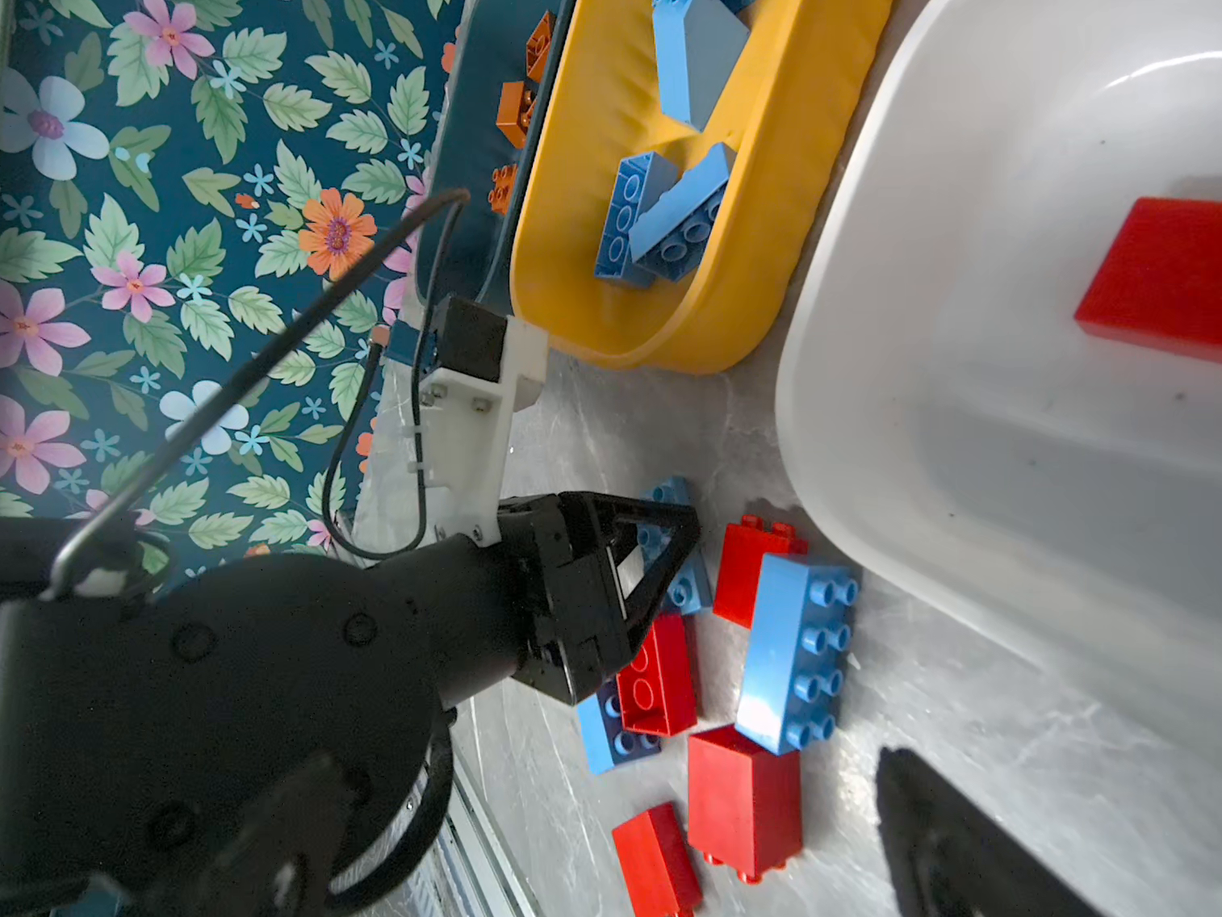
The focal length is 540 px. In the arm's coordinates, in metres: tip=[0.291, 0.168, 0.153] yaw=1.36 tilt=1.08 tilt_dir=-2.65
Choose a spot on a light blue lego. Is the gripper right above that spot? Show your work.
Light blue lego: pixel (802, 633)
Where the gripper would land: (923, 713)
Offset right in the image ≈ -0.026 m
Offset up in the image ≈ 0.025 m
Image right, in the arm's axes = (cos(yaw), sin(yaw)) = (cos(1.36), sin(1.36)) = (0.209, 0.978)
Image up, in the arm's axes = (-sin(yaw), cos(yaw)) = (-0.978, 0.209)
Move = offset right × image right + offset up × image up = -0.026 × (0.209, 0.978) + 0.025 × (-0.978, 0.209) = (-0.030, -0.020) m
Target = tip + move = (0.291, 0.168) + (-0.030, -0.020) = (0.261, 0.148) m
Length of the move = √((-0.030)² + (-0.020)²) = 0.036 m
Lined up (within 0.02 m)? 0.036 ≥ 0.02, so no
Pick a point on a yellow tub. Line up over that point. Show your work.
Yellow tub: pixel (689, 327)
Where the gripper would land: (923, 713)
Offset right in the image ≈ -0.041 m
Offset up in the image ≈ 0.131 m
Image right, in the arm's axes = (cos(yaw), sin(yaw)) = (cos(1.36), sin(1.36)) = (0.209, 0.978)
Image up, in the arm's axes = (-sin(yaw), cos(yaw)) = (-0.978, 0.209)
Move = offset right × image right + offset up × image up = -0.041 × (0.209, 0.978) + 0.131 × (-0.978, 0.209) = (-0.137, -0.013) m
Target = tip + move = (0.291, 0.168) + (-0.137, -0.013) = (0.154, 0.155) m
Length of the move = √((-0.137)² + (-0.013)²) = 0.138 m
Lined up before the move (within 0.02 m)? 0.138 ≥ 0.02, so no
